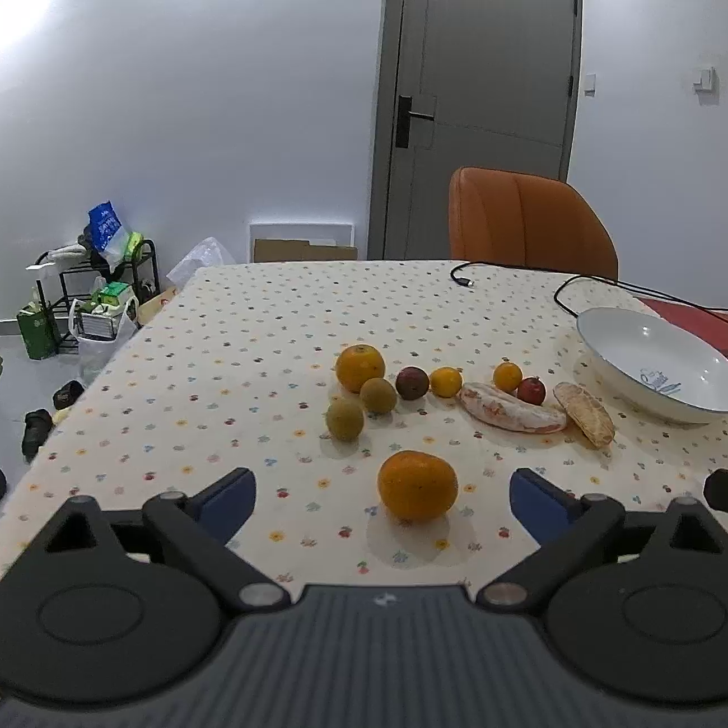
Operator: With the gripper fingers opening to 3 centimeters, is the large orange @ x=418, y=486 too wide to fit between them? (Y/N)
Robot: Y
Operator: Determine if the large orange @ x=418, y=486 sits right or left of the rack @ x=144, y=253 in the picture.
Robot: Right
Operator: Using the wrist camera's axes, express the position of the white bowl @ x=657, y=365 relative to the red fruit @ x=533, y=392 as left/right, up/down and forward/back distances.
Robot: Right: 19.0 centimeters, then up: 2.5 centimeters, then forward: 7.8 centimeters
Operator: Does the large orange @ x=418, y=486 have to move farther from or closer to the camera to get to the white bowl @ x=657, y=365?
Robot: Farther
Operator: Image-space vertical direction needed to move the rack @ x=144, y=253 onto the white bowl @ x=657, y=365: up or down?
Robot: Down
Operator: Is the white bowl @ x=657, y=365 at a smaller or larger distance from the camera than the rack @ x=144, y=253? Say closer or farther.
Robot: Closer
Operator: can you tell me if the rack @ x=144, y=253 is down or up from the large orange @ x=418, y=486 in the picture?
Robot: Up
